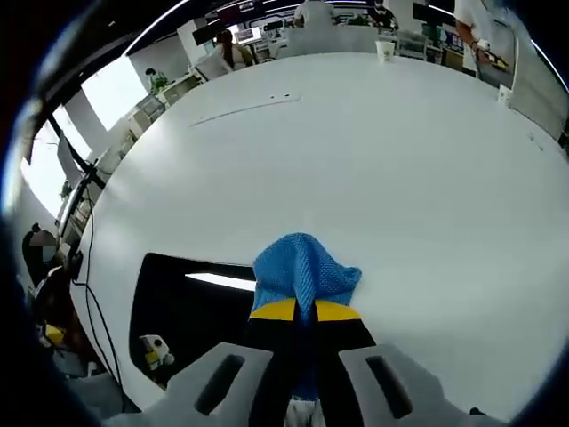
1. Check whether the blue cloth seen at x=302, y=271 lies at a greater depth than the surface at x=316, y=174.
No
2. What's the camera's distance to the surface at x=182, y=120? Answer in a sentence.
Looking through the camera, the surface at x=182, y=120 is about 42.3 cm away.
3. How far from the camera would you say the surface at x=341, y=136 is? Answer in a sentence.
The surface at x=341, y=136 appears at a camera distance of 22.9 cm.
